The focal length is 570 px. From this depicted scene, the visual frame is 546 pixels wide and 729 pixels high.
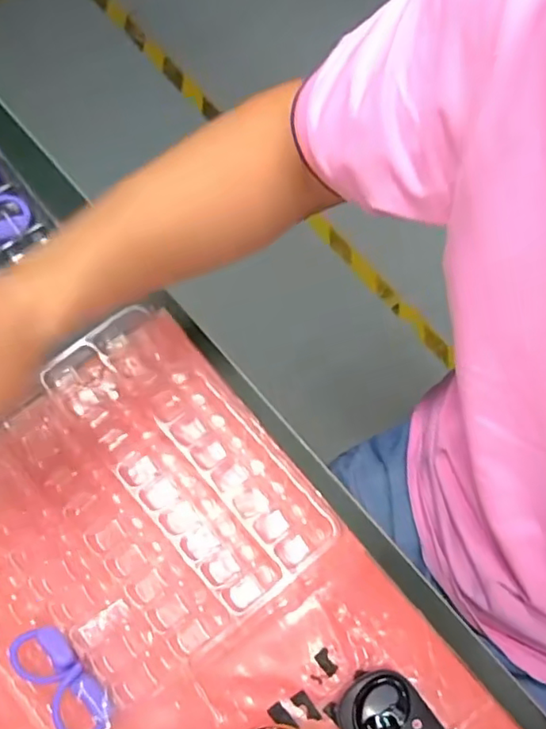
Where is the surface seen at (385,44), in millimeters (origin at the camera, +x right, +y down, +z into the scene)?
(59, -152, 345)

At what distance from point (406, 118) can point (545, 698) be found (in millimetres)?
509

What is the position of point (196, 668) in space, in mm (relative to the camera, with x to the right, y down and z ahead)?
(-56, 221, 374)

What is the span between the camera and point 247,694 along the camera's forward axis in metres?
0.369

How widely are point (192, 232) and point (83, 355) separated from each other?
0.439 ft

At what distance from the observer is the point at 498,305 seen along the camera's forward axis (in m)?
0.339

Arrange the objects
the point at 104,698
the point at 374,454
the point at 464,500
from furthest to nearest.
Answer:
the point at 374,454
the point at 464,500
the point at 104,698

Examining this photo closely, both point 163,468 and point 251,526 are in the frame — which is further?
point 163,468

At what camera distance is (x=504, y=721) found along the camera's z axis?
1.169ft

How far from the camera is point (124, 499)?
432mm

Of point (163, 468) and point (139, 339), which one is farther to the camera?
point (139, 339)

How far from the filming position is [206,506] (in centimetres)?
42.8

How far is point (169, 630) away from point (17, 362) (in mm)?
200

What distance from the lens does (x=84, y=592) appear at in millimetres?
392

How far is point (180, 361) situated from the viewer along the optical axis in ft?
1.608

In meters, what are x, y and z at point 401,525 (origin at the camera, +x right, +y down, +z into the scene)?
(0.131, 0.169, 0.556)

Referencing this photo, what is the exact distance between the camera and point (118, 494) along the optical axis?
0.432 meters

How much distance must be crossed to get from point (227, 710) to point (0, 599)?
0.183 metres

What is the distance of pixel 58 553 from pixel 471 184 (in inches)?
13.96

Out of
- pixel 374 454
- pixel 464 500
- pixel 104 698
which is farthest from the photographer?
pixel 374 454

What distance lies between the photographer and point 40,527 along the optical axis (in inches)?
16.35

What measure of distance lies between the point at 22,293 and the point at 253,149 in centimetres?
18.2
